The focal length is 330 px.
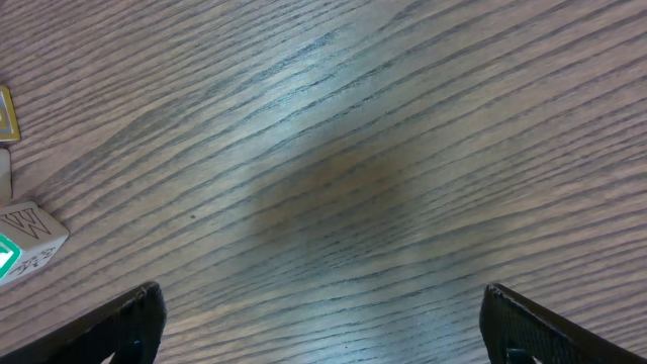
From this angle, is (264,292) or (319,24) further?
(264,292)

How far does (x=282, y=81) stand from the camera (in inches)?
6.97

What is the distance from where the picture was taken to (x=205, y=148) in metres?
0.18

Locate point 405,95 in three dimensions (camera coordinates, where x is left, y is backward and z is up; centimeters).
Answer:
(-4.6, -17.5, 4.5)

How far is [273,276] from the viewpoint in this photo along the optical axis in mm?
193

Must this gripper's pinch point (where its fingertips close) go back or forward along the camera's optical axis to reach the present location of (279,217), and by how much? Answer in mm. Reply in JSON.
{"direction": "forward", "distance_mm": 93}

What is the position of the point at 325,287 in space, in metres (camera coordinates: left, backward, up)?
(-0.003, -0.193, -0.063)

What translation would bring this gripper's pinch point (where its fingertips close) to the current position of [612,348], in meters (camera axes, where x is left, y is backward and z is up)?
(-0.053, 0.036, 0.005)

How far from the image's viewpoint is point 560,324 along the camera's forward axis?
68 mm

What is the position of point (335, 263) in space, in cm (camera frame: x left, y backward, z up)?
(-0.9, -19.0, -4.8)

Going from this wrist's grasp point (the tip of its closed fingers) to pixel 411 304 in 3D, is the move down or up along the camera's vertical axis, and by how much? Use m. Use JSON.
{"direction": "down", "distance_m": 0.038}

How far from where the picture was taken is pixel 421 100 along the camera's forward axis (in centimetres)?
17.5

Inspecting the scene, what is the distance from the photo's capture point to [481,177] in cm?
17.9

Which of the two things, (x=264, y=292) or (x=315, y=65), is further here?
(x=264, y=292)

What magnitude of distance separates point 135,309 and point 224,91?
128mm

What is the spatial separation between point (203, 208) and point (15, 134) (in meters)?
0.11

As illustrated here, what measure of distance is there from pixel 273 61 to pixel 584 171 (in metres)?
0.18

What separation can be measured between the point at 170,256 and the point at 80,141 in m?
0.08

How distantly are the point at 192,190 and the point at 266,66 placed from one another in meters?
0.08

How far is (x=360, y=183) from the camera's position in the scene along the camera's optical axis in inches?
7.20

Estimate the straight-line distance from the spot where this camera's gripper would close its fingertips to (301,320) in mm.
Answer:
113

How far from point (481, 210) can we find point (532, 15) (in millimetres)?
104

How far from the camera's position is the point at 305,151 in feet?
0.60

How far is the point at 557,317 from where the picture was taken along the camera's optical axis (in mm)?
70
